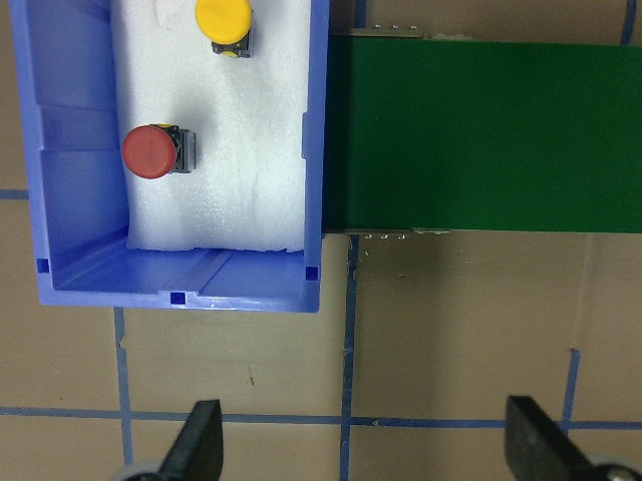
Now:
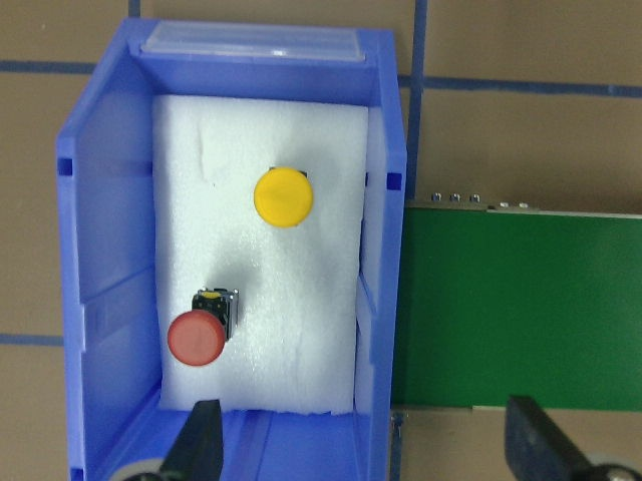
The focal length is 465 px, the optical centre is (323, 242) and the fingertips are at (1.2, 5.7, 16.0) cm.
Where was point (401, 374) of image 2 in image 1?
[345, 199]
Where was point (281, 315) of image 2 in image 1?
[236, 156]
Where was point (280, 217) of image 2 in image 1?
[221, 32]
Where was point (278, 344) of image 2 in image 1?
[235, 185]
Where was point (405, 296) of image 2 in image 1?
[346, 119]
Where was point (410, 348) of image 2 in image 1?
[351, 176]
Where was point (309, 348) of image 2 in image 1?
[264, 188]
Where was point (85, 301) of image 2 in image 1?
[41, 103]
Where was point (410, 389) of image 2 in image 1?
[353, 214]
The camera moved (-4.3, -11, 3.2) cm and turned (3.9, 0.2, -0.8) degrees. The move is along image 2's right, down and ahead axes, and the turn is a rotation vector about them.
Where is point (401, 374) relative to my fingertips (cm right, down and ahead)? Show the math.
Match in image 1: (345, 199)
Lens distortion: small
Without the rotation = (345, 199) rotated by (-3.9, -0.2, 0.8) degrees = (344, 231)
Parallax in y = 231 - 374 = -143 px
Pixels from centre = 231 - 242 = -11 px
Depth = (focal length × move down - pixels from centre × move ahead) / parallax = (465 × (-11) - (-11) × 3.2) / (-143) = (-5115 - (-35.2)) / (-143) = -5079.8 / (-143) = 35.5 cm
Right of the camera = (x - centre x) × depth / focal length = (401 - 323) × 35.5 / 465 = 6.0 cm
Down from the camera = (y - centre y) × depth / focal length = (374 - 242) × 35.5 / 465 = 10.1 cm
Offset = (right, down, depth) - fingertips = (6.0, 10.1, 35.5) - (1.2, 5.7, 16.0) = (4.8, 4.4, 19.5) cm
Is that point where the fingertips would close? no
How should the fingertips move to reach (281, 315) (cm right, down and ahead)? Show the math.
Match in image 1: (236, 156)
Lens distortion: small
Without the rotation = (236, 156) rotated by (-3.9, -0.2, 0.8) degrees = (236, 187)
Parallax in y = 187 - 315 = -128 px
Pixels from centre = 187 - 242 = -55 px
Depth = (focal length × move down - pixels from centre × move ahead) / parallax = (465 × (-11) - (-55) × 3.2) / (-128) = (-5115 - (-176)) / (-128) = -4939 / (-128) = 38.6 cm
Right of the camera = (x - centre x) × depth / focal length = (281 - 323) × 38.6 / 465 = -3.5 cm
Down from the camera = (y - centre y) × depth / focal length = (315 - 242) × 38.6 / 465 = 6.1 cm
Offset = (right, down, depth) - fingertips = (-3.5, 6.1, 38.6) - (1.2, 5.7, 16.0) = (-4.7, 0.4, 22.6) cm
Is that point where the fingertips would close? no
